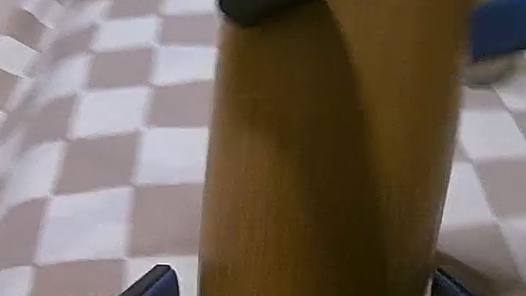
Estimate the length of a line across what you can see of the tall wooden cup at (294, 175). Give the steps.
Physical size ~ 5.9 cm
Endpoints: (206, 166), (446, 193)
Apparent size = sqrt((446 - 206)**2 + (193 - 166)**2) = 242 px
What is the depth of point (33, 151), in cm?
24.9
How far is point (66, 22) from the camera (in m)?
0.357
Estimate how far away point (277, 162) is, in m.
0.117
